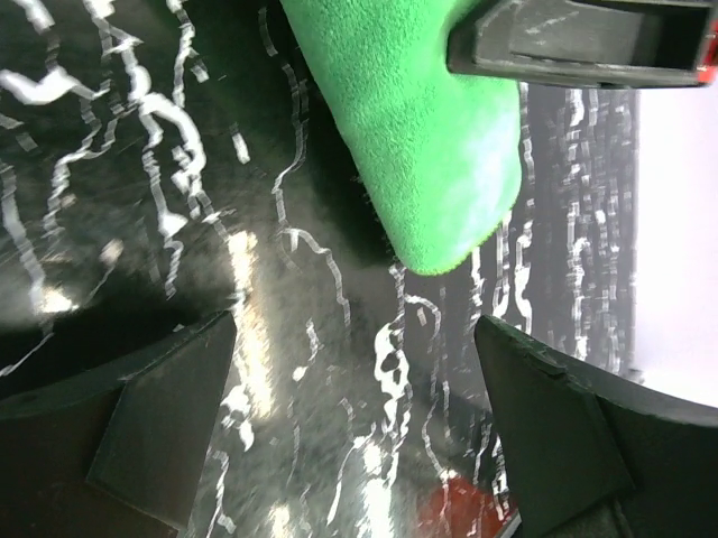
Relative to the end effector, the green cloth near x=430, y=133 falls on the right.
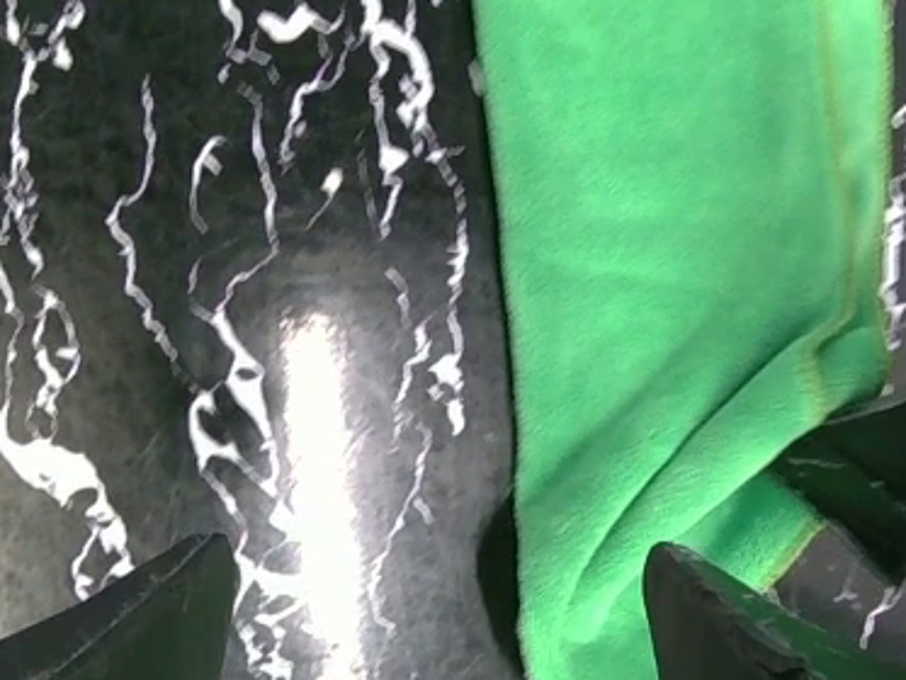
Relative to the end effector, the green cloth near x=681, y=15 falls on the right.
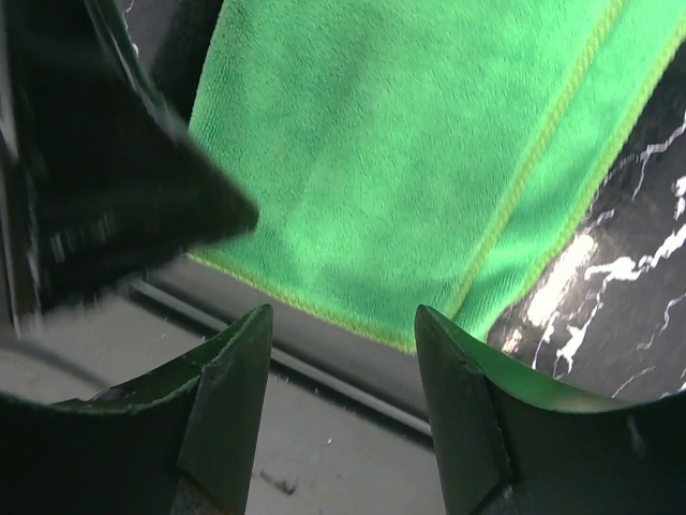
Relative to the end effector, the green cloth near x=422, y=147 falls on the right.
